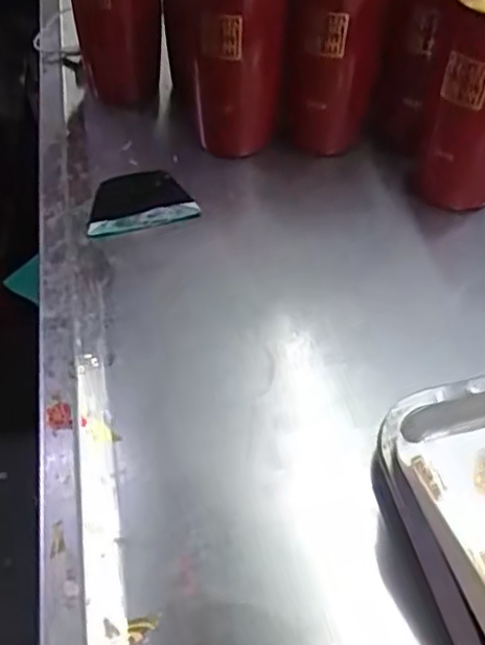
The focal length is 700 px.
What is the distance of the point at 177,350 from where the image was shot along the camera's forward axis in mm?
488

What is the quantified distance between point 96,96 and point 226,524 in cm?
46.9

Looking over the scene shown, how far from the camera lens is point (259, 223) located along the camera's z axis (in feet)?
1.901

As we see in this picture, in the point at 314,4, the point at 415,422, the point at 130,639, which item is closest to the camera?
the point at 130,639

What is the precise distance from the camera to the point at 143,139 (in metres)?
0.651

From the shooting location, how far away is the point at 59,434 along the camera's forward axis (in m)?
0.435

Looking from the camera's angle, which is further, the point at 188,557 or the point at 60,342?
the point at 60,342

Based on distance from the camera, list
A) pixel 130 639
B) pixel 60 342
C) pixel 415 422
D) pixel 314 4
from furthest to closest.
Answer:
pixel 314 4
pixel 60 342
pixel 415 422
pixel 130 639

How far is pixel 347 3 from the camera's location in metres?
0.547

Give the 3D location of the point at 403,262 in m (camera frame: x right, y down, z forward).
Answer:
(0.133, -0.050, 0.572)

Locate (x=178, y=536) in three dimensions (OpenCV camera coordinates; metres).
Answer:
(-0.036, 0.118, 0.396)

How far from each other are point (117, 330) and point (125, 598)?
18.5 cm

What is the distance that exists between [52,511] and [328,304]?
250 mm

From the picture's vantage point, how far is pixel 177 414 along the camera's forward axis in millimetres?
450

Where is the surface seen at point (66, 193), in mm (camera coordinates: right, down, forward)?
(-148, -109, 578)

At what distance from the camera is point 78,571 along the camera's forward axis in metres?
0.376

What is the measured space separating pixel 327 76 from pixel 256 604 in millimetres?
426

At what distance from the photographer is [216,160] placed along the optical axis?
0.632 m

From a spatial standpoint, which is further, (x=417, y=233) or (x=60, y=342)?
(x=417, y=233)

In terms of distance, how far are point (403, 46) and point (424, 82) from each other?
4.1cm

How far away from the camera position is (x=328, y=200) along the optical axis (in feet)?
1.965

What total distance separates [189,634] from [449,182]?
1.317 ft
